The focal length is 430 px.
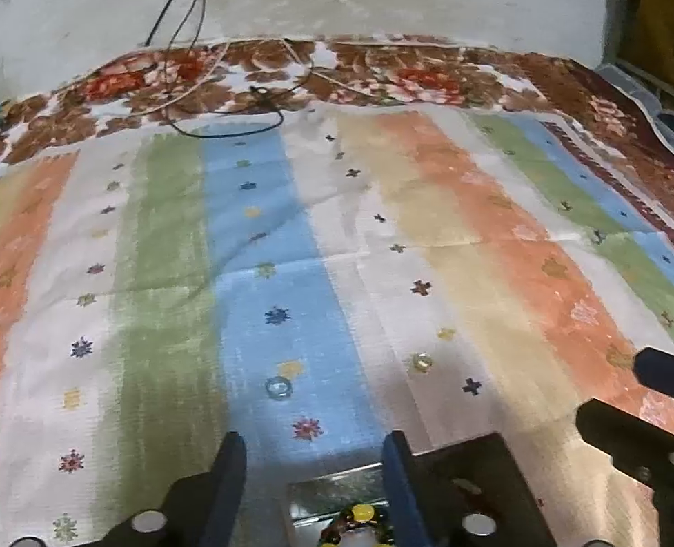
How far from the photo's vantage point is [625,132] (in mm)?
912

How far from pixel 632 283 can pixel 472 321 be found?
28.2cm

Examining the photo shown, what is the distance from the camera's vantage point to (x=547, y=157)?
0.72 metres

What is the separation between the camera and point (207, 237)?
0.46 metres

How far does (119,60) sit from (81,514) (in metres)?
0.96

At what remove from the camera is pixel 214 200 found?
51.7 centimetres

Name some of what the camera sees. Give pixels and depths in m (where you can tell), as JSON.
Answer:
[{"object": "striped cloth", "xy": [182, 273], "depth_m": 0.419}, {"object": "clear ring", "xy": [421, 362]}, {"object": "blue ring", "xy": [279, 386]}, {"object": "floral blanket", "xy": [375, 73], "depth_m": 0.864}, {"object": "open metal tin", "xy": [334, 493], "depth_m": 0.228}]

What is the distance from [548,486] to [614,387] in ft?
0.48

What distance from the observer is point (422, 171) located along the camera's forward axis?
23.93 inches

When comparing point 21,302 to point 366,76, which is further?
point 366,76

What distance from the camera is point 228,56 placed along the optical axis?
0.86 metres

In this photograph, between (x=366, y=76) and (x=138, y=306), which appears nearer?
(x=138, y=306)

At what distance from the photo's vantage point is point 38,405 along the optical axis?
0.931 ft

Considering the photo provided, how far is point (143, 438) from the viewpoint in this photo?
277 mm

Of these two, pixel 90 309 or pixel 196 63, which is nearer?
pixel 90 309

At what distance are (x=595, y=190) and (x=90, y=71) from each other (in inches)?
42.88

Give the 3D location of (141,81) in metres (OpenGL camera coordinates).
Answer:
(-0.418, 0.444, -0.805)

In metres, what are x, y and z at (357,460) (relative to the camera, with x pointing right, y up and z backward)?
(0.016, -0.134, -0.284)
